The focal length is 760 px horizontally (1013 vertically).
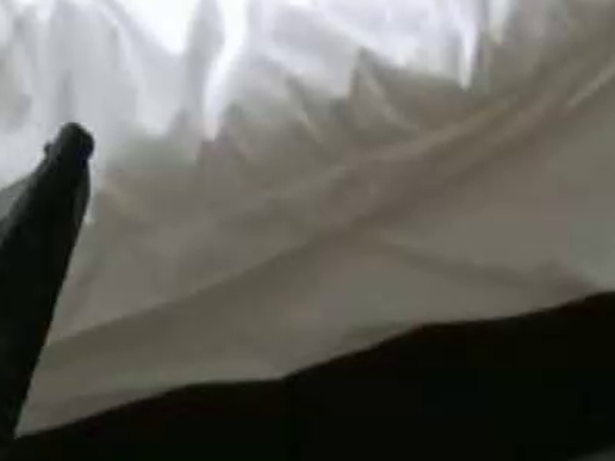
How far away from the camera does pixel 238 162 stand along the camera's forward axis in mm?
481

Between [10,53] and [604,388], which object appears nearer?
[10,53]

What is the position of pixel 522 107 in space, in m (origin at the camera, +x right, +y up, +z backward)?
(0.168, 0.071, -0.576)

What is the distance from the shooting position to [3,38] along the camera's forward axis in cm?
45.5

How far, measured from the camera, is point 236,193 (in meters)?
0.483

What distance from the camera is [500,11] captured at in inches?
21.92

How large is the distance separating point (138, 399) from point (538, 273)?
0.328 metres

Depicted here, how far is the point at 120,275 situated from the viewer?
1.515 ft

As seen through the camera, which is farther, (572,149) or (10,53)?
(572,149)

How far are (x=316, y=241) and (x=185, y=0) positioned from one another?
151 millimetres

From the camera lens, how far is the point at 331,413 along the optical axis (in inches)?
23.03

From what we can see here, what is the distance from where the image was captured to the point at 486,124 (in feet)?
1.838

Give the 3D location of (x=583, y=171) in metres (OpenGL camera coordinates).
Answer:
(0.239, 0.038, -0.638)

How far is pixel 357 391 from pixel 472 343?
0.108 m

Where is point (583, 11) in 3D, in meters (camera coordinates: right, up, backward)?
(0.224, 0.133, -0.593)

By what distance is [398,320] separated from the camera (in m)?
0.574

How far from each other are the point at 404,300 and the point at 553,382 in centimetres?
18.9

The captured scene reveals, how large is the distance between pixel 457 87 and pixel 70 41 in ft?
0.854

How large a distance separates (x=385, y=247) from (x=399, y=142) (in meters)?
0.063

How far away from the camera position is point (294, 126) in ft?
1.624
